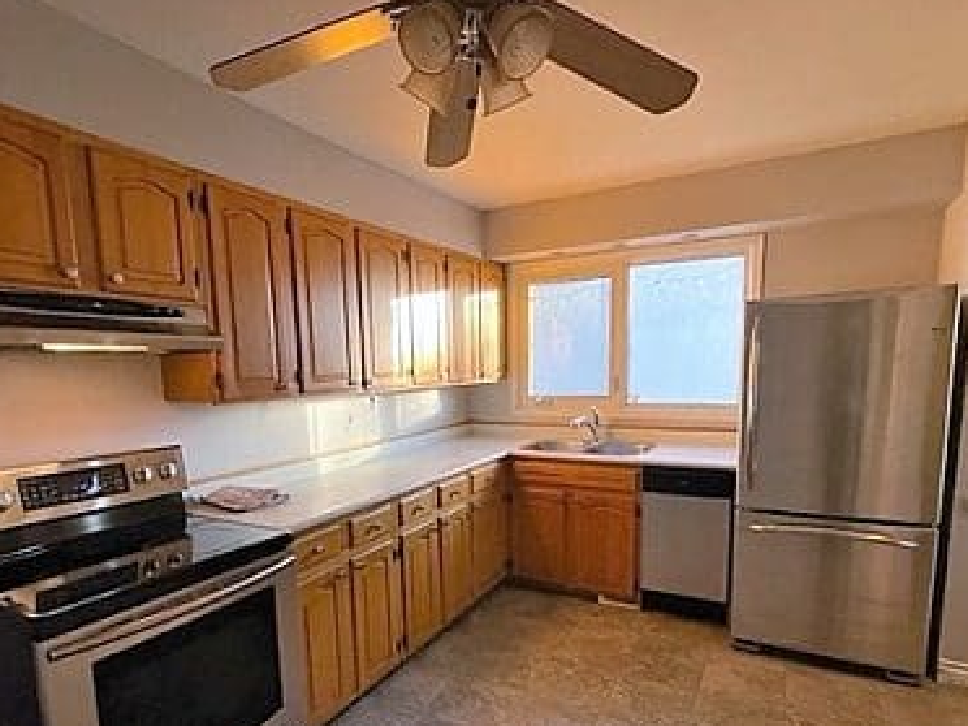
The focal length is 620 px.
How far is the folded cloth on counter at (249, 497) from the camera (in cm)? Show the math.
Endpoints: (198, 499), (289, 499)
True size ≈ 37.1 cm
Size in pixels = 289 - 198 = 91 px
Depth = focal length * true size / size in pixels = 620 * 37.1 / 91 = 252.8 cm
